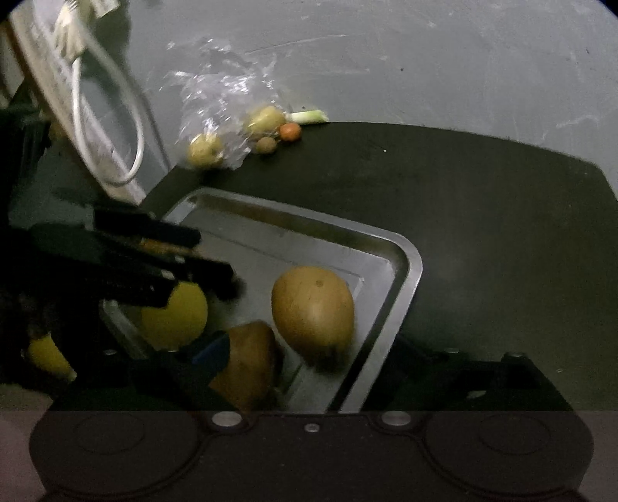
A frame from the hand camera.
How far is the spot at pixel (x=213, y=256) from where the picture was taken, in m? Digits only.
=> 0.31
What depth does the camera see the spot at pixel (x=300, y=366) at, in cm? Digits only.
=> 22
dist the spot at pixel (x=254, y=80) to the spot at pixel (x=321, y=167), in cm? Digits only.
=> 17
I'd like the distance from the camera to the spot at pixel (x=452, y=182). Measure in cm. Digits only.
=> 29
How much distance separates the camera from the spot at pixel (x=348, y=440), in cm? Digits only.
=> 5
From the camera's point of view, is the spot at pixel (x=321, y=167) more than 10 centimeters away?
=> yes
